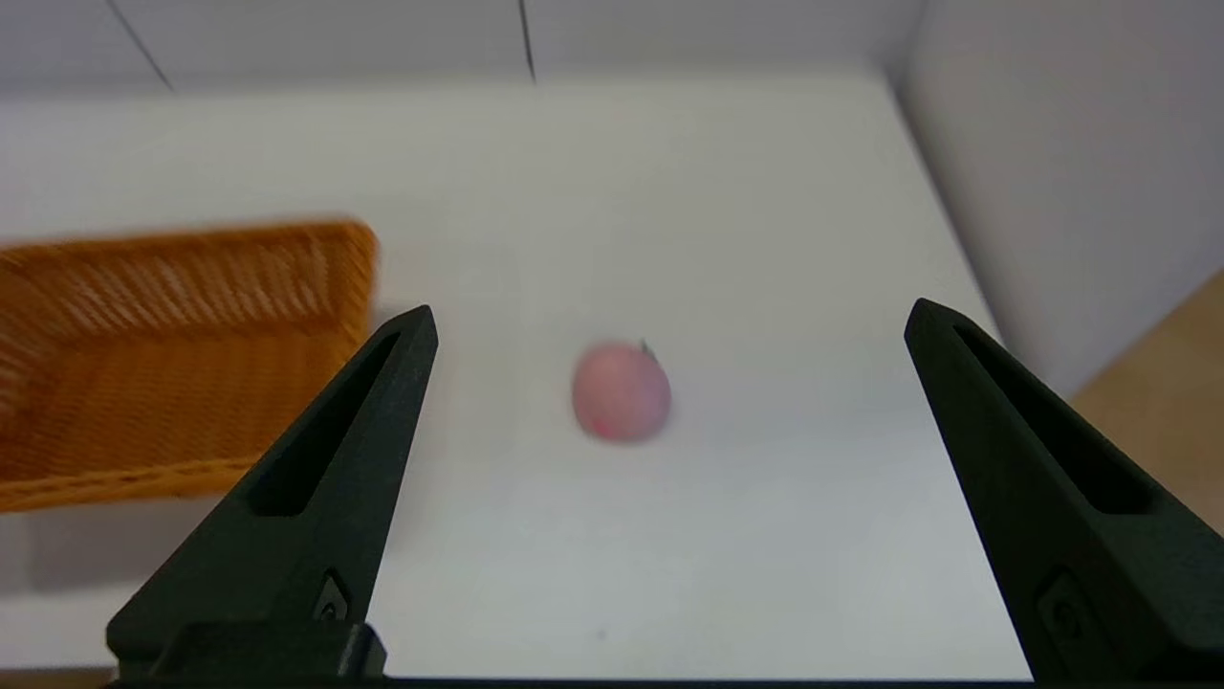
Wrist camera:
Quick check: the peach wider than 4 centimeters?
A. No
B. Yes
B. Yes
